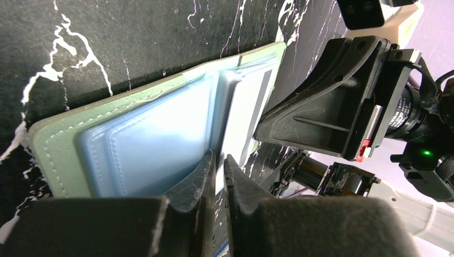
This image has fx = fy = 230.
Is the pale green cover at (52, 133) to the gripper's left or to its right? Left
